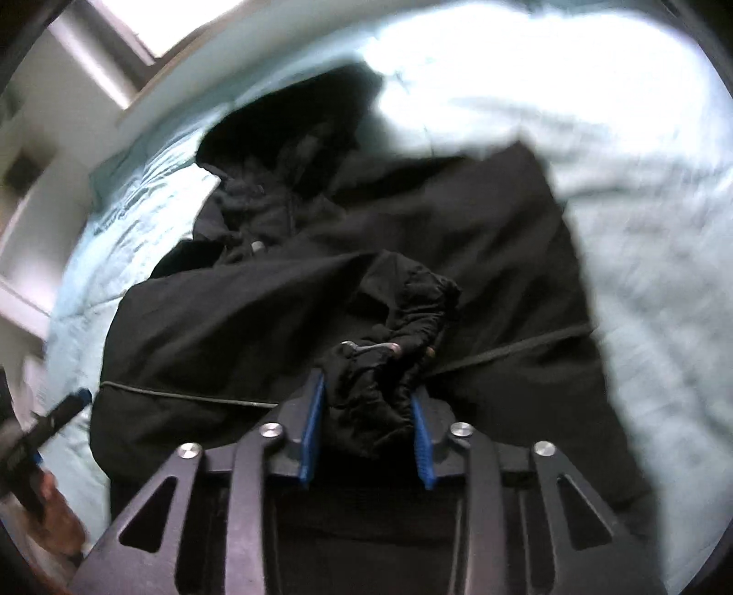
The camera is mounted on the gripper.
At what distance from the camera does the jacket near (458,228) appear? 0.156 m
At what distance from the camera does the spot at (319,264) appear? 0.158 m
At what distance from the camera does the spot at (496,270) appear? 0.141 m
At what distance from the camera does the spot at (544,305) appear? 0.131 m
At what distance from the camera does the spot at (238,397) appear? 0.151 m
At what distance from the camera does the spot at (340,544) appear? 0.111 m
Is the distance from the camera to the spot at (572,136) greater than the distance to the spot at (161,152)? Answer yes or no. no
